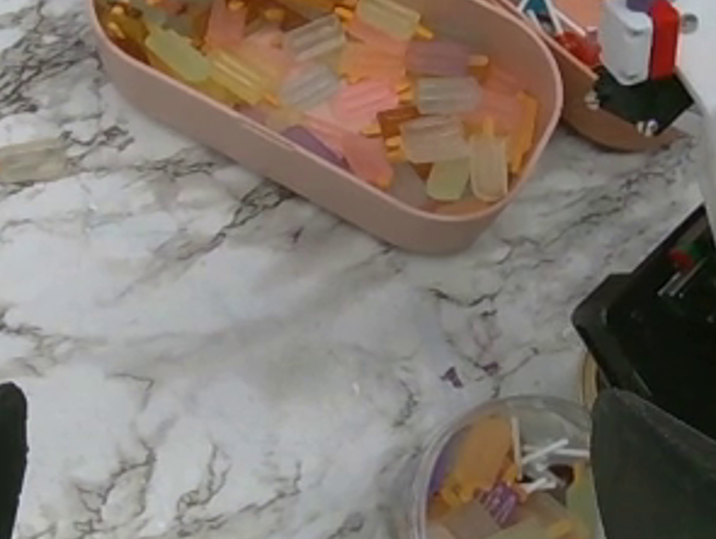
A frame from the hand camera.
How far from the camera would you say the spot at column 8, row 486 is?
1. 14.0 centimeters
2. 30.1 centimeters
1
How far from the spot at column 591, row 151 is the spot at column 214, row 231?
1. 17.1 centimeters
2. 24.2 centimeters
1
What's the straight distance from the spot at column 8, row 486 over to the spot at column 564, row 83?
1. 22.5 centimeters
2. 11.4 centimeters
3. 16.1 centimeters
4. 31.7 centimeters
4
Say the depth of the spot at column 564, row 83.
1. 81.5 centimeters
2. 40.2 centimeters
2
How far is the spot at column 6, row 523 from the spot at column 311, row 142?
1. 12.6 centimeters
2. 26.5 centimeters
2
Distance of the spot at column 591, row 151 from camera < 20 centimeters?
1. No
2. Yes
1
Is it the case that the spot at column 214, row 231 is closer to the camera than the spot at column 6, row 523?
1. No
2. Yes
1
